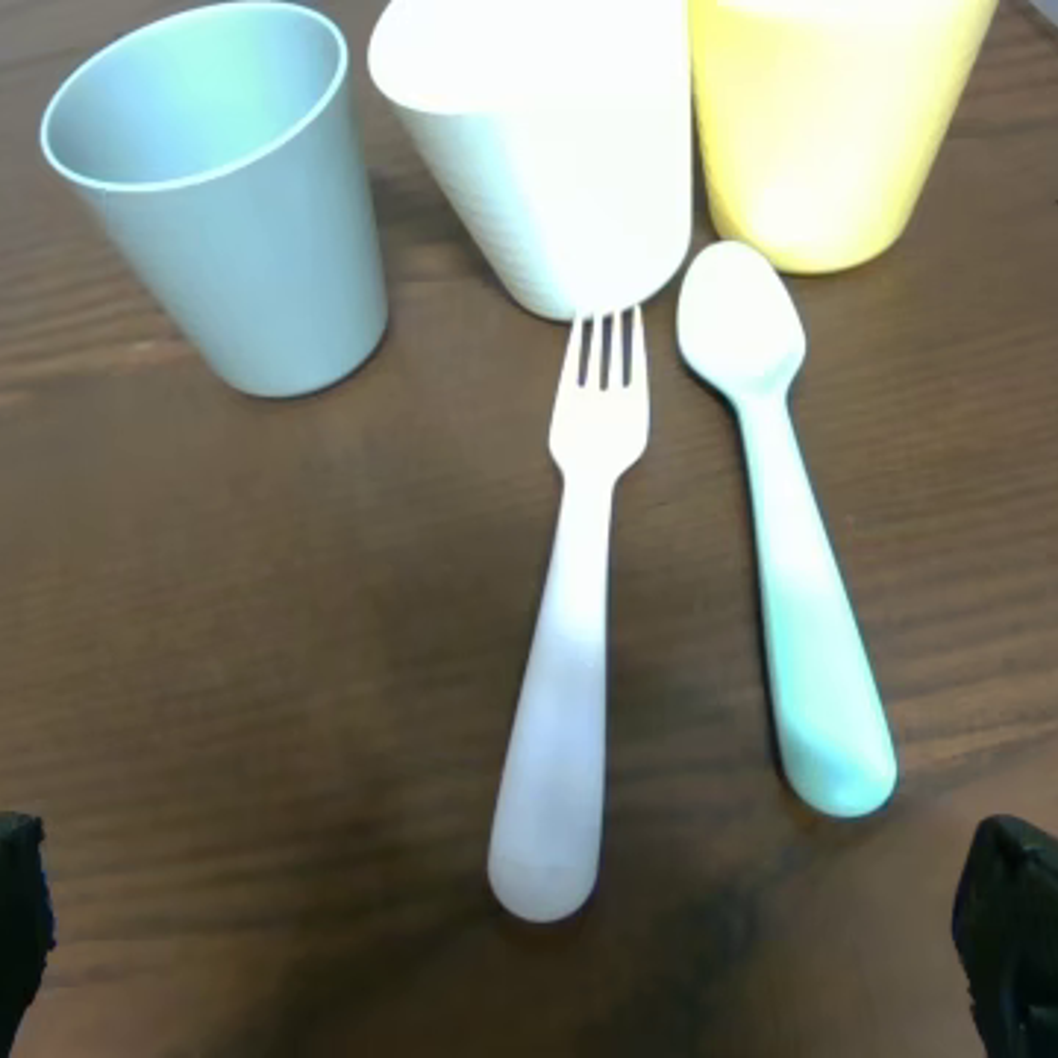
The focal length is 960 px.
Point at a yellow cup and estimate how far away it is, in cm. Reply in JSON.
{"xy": [824, 74], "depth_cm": 21.7}
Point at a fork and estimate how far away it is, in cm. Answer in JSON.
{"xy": [545, 841], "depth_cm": 18.8}
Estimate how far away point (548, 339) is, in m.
0.280
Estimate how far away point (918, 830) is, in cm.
18.7
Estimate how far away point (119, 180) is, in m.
0.253
